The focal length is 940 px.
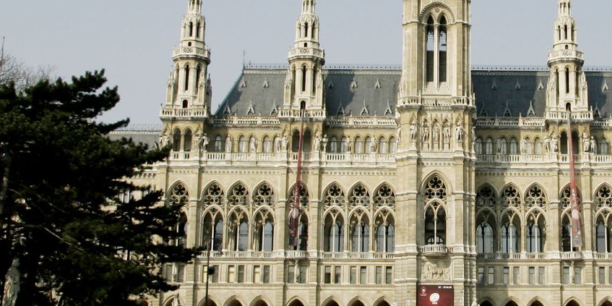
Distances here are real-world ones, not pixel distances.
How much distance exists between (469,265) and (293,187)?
52.9 ft

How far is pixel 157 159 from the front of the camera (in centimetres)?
3758

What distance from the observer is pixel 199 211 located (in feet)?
257

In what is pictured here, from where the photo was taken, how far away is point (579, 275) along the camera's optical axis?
74.9m

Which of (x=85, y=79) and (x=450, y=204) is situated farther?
(x=450, y=204)

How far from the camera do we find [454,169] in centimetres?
7540

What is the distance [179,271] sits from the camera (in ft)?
254

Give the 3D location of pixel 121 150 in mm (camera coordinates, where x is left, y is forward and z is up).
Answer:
(6569, 34772, 45)

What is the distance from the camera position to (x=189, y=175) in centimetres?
7900

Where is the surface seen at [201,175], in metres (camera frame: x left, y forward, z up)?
(8.54, 79.08, -1.90)

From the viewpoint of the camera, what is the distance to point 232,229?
78429mm

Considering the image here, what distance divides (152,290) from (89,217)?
4.62m

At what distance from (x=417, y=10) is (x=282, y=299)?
26491 mm

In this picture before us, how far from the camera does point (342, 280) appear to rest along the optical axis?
76765 millimetres

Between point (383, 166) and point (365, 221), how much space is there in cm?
486

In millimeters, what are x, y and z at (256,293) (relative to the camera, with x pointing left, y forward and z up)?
(3971, 76169, -11344)

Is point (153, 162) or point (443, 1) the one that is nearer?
point (153, 162)

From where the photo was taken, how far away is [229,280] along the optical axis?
7675 centimetres

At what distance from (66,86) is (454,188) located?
144ft

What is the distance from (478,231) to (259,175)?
1898cm

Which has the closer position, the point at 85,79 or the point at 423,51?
the point at 85,79
